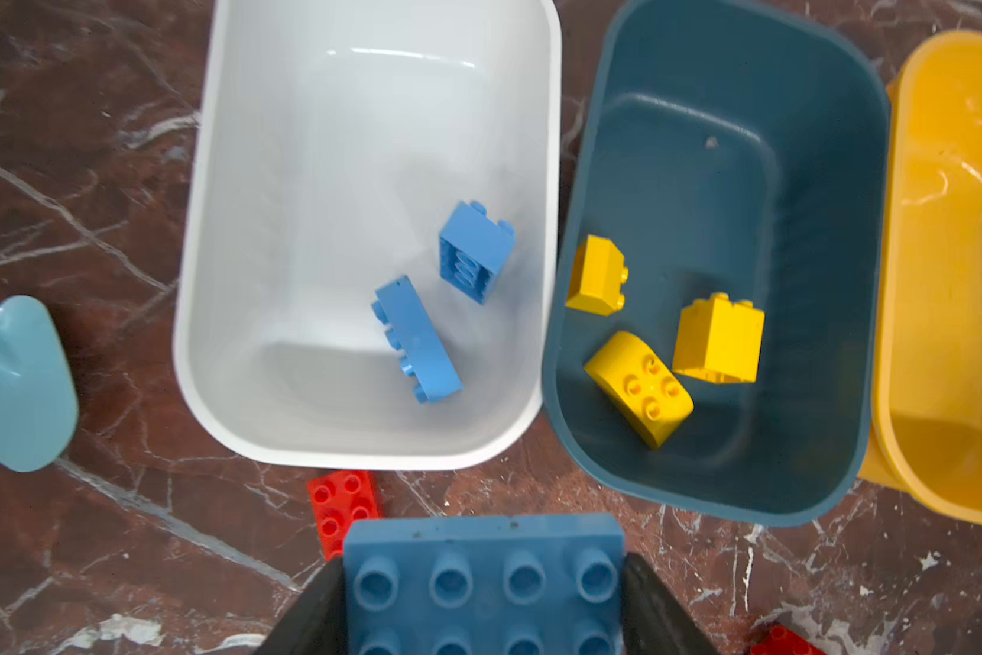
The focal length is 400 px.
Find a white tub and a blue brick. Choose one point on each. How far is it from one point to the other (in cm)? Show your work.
White tub: pixel (350, 457), depth ~ 16.9 cm
Blue brick: pixel (483, 614), depth ~ 8.9 cm
Offset in the image plane ~ 5.8 cm
Depth offset = 16.9 - 8.9 = 8.0 cm
Total distance = sqrt(offset in the image plane**2 + depth offset**2) = sqrt(5.8**2 + 8.0**2) = 9.9 cm
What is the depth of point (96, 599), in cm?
21.3
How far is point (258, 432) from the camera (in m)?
0.18
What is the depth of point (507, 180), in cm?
25.2
